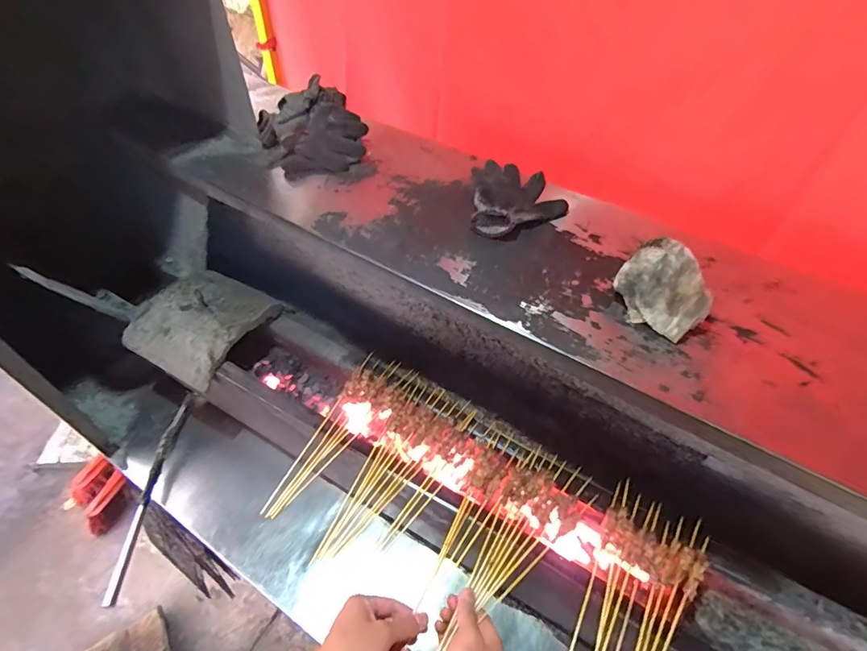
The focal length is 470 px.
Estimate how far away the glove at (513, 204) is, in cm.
76.5
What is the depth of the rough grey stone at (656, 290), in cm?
60.3
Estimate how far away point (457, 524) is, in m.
0.629
